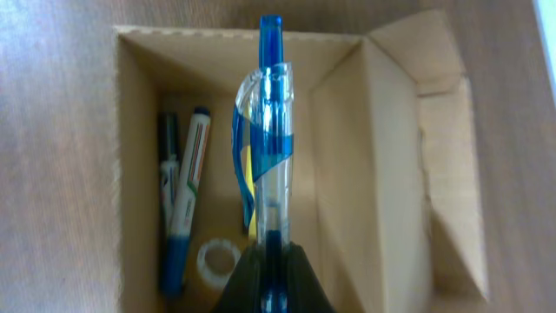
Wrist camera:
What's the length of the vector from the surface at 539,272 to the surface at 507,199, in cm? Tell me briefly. Around 8.4 centimetres.
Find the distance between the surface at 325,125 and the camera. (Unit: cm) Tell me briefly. 23.4 centimetres from the camera.
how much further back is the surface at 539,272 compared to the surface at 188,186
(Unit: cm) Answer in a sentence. The gap is 8.1 centimetres.
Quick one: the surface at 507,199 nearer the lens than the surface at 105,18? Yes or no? No
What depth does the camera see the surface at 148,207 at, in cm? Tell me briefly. 18.7 centimetres or so.
